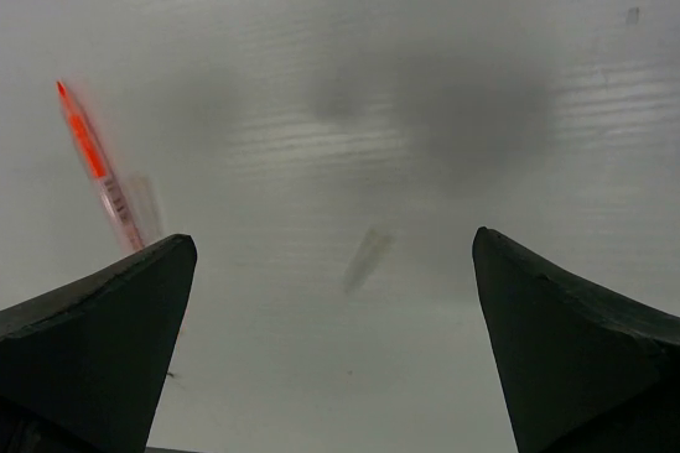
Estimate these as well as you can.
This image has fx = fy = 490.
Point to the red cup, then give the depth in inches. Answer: There isn't a red cup in this view.
Determine whether the orange-red pen near (100, 170) is within 3 in of the end-effector fingertips. Answer: no
